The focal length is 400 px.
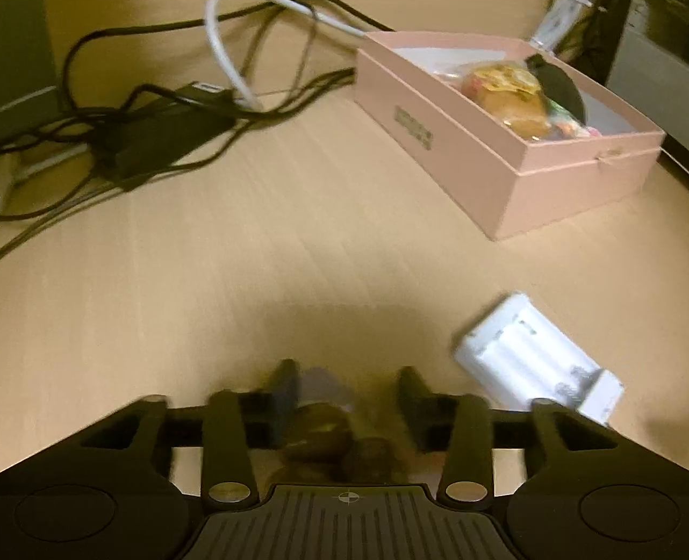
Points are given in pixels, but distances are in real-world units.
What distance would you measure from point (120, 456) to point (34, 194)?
283 millimetres

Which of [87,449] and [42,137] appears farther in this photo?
[42,137]

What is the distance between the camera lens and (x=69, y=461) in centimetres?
6.1

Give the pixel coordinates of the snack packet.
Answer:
(325, 435)

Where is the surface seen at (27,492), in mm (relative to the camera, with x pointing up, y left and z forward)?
(-38, 57, 48)

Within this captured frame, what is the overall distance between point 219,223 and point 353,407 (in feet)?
0.44

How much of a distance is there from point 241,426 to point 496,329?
130mm

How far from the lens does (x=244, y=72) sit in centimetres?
30.9

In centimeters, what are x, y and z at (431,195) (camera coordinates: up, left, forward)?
(5.6, -5.7, 25.9)

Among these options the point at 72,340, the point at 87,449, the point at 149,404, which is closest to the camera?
the point at 87,449

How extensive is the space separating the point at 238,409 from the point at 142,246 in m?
0.16

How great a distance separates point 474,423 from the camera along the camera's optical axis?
3.44 inches

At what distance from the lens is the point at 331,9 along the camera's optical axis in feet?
0.97

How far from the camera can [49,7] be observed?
0.623ft

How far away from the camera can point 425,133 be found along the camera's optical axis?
262 mm

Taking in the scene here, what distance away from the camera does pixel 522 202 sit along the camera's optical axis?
0.710ft

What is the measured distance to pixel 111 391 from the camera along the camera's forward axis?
0.522 feet

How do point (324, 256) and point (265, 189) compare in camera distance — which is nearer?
point (324, 256)
